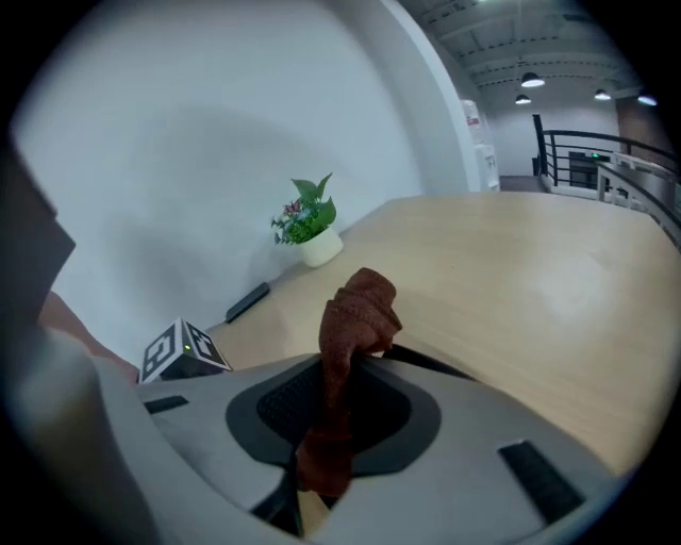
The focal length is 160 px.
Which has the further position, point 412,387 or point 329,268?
point 329,268

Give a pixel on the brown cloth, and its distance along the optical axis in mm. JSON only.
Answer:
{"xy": [356, 310], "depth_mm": 97}

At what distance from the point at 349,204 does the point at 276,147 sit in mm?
331

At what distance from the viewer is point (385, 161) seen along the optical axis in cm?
68.0

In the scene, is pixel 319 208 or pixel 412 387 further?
pixel 319 208

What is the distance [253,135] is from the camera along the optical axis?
365 millimetres

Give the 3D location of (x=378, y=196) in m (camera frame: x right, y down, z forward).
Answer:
(0.171, -0.341, 0.684)

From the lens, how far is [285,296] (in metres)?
0.373

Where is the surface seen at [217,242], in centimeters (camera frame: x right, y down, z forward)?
(-34.2, -8.1, 38.1)

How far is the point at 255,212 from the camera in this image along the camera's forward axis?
16.76 inches

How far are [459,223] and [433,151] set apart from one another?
85.1cm

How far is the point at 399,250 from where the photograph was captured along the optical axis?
334mm

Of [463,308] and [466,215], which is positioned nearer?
[463,308]

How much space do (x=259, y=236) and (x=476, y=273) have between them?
51.9cm

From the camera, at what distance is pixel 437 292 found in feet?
0.681

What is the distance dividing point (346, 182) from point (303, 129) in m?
0.249

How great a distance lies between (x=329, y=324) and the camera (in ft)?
0.326

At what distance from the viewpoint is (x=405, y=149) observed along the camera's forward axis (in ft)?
2.483
